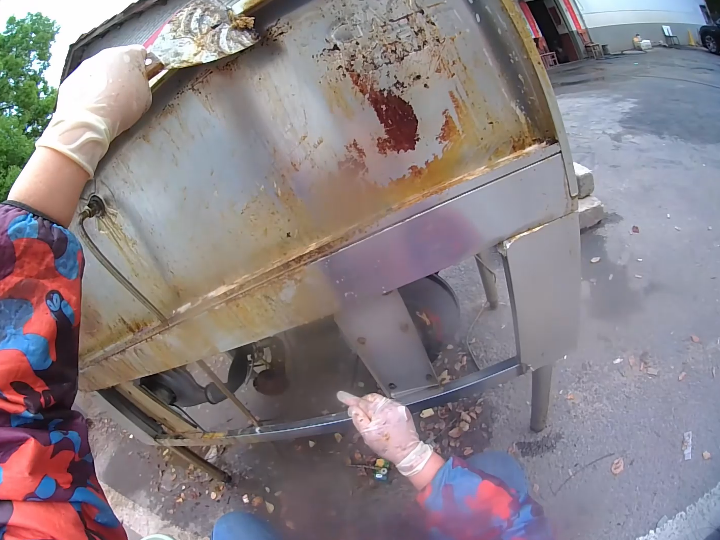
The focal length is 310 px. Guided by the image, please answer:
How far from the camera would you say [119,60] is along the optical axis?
0.150m

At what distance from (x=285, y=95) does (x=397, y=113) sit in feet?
0.435

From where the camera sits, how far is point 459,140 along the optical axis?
1.120ft

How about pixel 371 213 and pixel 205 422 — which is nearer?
pixel 371 213

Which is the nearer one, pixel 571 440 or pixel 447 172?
pixel 447 172

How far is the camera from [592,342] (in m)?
0.862

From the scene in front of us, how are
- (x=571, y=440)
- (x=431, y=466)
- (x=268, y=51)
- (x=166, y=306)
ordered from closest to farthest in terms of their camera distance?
(x=268, y=51)
(x=431, y=466)
(x=166, y=306)
(x=571, y=440)

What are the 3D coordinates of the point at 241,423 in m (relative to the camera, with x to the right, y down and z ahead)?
(-0.557, 0.751, 1.306)

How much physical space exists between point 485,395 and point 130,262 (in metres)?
1.060

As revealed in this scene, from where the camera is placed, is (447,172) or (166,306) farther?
(166,306)

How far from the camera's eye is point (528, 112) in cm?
31.7

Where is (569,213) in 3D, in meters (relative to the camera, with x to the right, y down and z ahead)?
(0.272, -0.071, 0.330)

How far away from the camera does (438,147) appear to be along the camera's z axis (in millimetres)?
346

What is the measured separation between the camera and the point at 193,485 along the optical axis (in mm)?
1033

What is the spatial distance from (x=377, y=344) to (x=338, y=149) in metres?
0.289

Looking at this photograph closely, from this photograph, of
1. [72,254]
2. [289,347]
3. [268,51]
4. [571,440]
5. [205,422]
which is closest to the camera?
[72,254]

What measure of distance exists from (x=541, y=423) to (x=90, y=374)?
1.240 meters

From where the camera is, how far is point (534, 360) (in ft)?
1.586

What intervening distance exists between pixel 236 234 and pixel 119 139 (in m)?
0.241

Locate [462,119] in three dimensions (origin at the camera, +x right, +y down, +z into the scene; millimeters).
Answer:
(127, -178, 328)

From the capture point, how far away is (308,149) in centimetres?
35.3

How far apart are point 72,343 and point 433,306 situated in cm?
47.7

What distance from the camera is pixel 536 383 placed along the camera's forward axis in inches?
23.70
